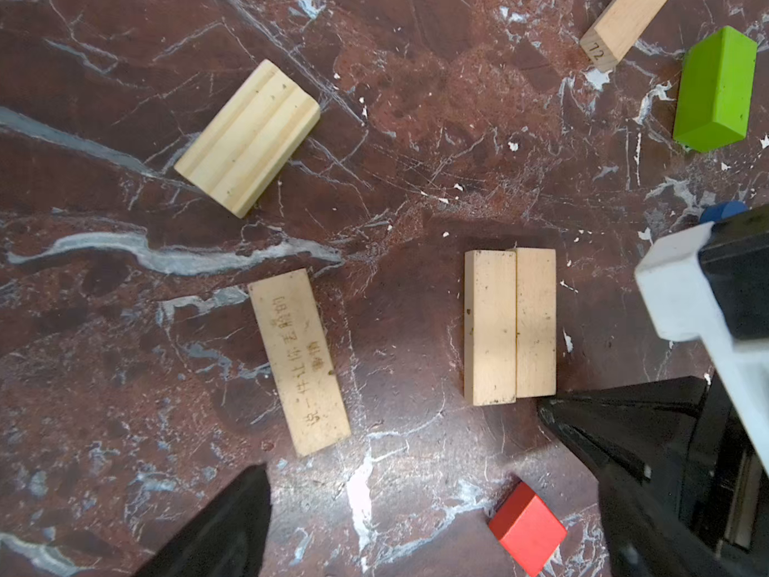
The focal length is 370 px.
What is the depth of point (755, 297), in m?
0.109
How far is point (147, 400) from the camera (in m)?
0.161
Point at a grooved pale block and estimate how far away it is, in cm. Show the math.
Pixel: (231, 162)
Edges: (206, 193), (294, 82)
Size in the image = √((294 − 206)² + (193 − 82)²) = 142 px
Actual size ≈ 6.0 cm
Distance from the camera = focal length × actual size / size in the image = 370 × 6.0 / 142 = 15.6 cm
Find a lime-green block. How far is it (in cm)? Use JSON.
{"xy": [720, 60], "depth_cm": 23.5}
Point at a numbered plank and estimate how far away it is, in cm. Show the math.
Pixel: (282, 299)
Edges: (276, 276), (325, 447)
Size in the image = √((325 − 276)² + (447 − 276)²) = 178 px
Actual size ≈ 7.6 cm
Distance from the camera = focal length × actual size / size in the image = 370 × 7.6 / 178 = 15.8 cm
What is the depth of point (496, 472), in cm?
21.0
